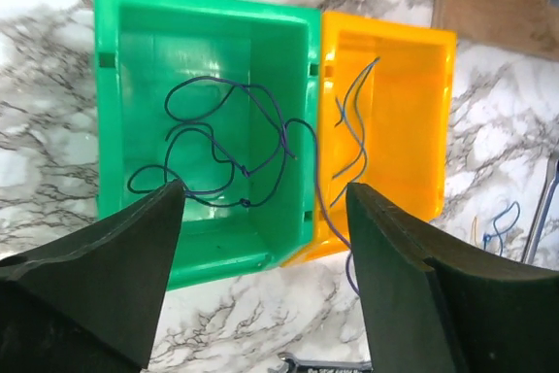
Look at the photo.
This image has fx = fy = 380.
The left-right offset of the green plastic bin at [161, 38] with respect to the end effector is 74 mm to the left.
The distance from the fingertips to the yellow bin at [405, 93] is 202 mm.
